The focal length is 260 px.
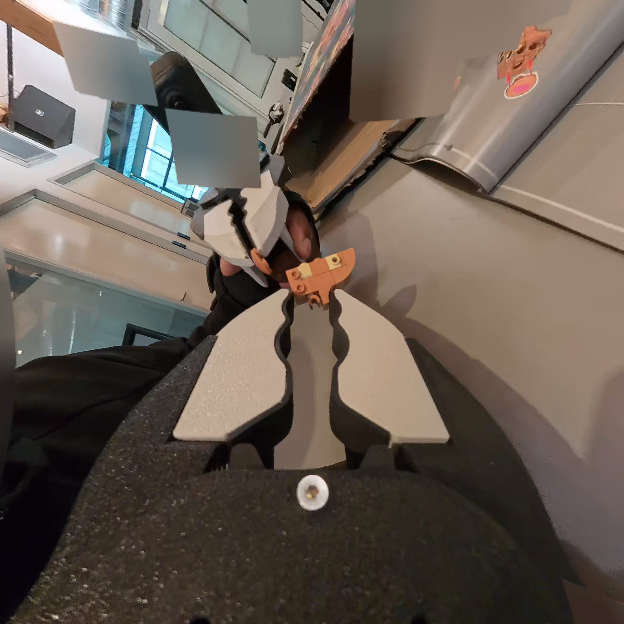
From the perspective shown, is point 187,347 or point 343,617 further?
point 187,347

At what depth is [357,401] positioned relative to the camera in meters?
0.072

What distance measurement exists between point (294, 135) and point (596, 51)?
1.423 ft

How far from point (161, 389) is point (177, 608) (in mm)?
48

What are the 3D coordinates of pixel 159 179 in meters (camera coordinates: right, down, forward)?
(-2.774, -2.413, 4.769)

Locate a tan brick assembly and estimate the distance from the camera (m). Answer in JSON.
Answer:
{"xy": [320, 275], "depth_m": 0.136}

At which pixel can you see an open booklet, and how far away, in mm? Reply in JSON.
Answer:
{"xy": [526, 111], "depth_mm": 127}

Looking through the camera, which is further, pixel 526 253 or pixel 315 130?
pixel 315 130

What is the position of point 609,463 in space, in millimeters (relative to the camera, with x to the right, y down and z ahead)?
(100, 51, 88)

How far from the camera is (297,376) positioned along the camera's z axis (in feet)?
0.954

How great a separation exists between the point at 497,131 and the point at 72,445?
1.408 ft

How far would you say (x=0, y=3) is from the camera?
5.907 ft

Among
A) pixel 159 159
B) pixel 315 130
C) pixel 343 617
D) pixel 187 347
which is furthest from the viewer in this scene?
pixel 159 159

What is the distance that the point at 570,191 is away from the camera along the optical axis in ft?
0.387

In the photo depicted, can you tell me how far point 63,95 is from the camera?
3.109 m

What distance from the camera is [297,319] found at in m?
0.336

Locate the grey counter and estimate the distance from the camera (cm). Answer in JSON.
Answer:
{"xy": [473, 304], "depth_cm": 14.6}

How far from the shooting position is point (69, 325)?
2.135 metres

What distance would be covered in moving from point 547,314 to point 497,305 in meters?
0.022

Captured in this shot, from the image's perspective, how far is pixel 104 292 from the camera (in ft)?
7.319
